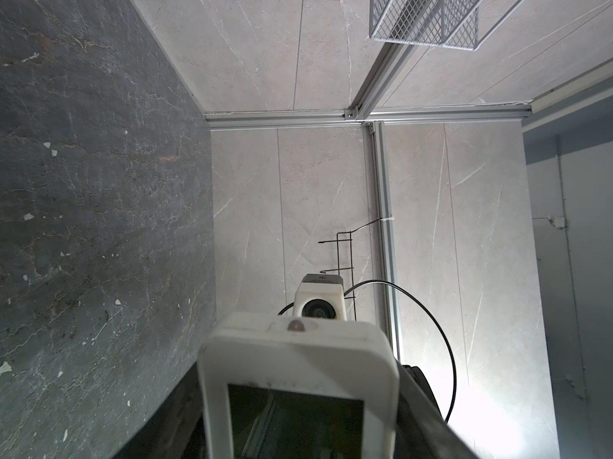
how far the point at [512, 163] from the point at [99, 323]
Answer in metres. Just the number.
Answer: 1.047
From the camera's point of view, which is nearer: the point at [45, 169] or the point at [254, 33]?
Answer: point at [45, 169]
How much greater is the camera distance to the point at [339, 233] than to the point at [137, 280]? Answer in metres. Just the number.
Answer: 0.448
How far is the point at [232, 256] from the point at [45, 169]? Answer in metres. Just the number.
Answer: 0.548
